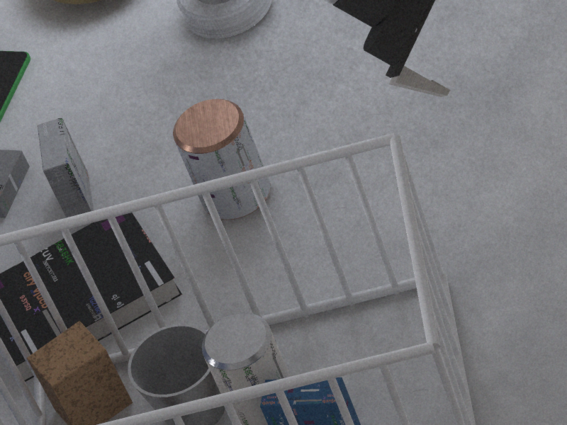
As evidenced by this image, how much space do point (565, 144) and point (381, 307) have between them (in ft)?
0.848

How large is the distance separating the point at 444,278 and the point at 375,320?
78 millimetres

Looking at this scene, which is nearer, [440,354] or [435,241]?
[440,354]

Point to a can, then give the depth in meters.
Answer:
(243, 360), 2.186 meters

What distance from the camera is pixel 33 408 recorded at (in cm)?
234.3

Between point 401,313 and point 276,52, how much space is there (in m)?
0.418

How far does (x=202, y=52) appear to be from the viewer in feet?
8.723

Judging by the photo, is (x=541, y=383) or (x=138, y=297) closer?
(x=541, y=383)

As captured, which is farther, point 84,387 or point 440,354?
point 84,387

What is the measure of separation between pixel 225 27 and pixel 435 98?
271mm

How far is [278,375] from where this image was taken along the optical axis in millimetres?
2222

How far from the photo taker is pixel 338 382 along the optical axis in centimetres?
217.6

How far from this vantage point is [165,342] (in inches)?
90.74

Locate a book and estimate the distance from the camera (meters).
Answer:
(76, 290), 2.431 meters

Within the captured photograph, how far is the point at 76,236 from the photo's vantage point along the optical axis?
2482 millimetres

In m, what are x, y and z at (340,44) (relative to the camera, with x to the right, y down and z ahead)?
(0.062, -0.181, 2.609)

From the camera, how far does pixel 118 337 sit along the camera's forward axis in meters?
2.358

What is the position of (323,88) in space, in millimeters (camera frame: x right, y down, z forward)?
(43, -132, 2571)

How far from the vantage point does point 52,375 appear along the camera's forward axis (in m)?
2.283
